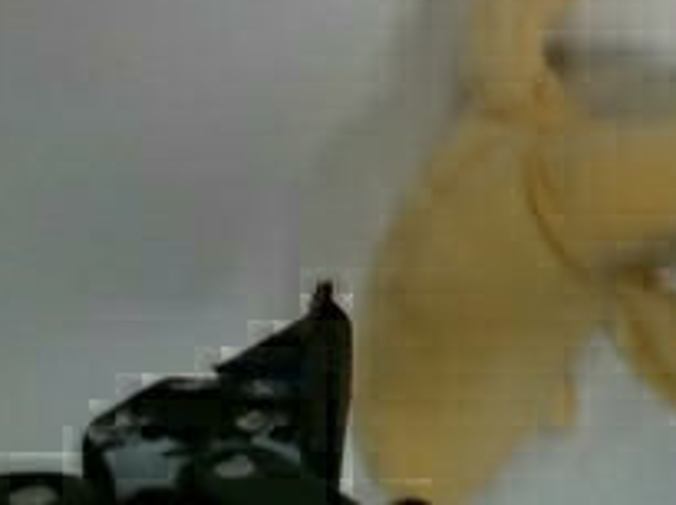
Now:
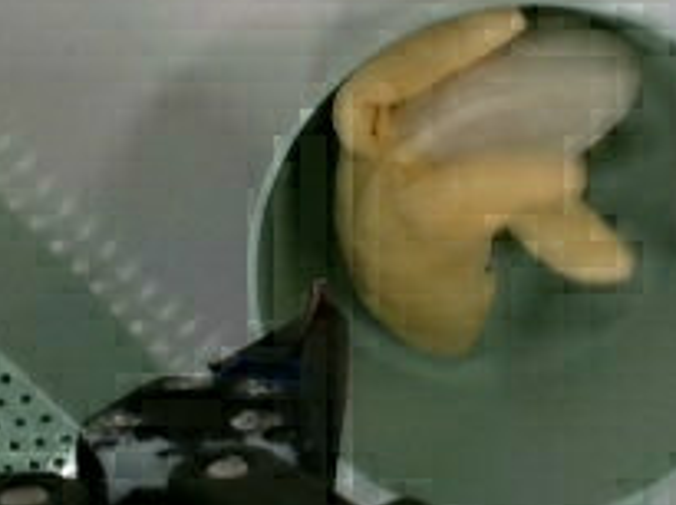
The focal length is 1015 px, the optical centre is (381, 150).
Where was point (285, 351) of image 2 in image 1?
on the gripper
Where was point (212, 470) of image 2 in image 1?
on the gripper
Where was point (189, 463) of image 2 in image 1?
on the gripper
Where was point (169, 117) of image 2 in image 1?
out of view
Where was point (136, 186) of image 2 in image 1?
out of view
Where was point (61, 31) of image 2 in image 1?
out of view
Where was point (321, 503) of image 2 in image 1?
on the gripper
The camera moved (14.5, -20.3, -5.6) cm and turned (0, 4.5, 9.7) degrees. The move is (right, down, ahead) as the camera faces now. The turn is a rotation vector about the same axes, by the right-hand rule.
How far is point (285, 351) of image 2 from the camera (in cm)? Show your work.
Match in image 1: it moves with the camera, so can't triangulate
Estimated depth ≈ 13.6 cm
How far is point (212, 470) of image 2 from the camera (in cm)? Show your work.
Match in image 1: it moves with the camera, so can't triangulate
Estimated depth ≈ 10.1 cm
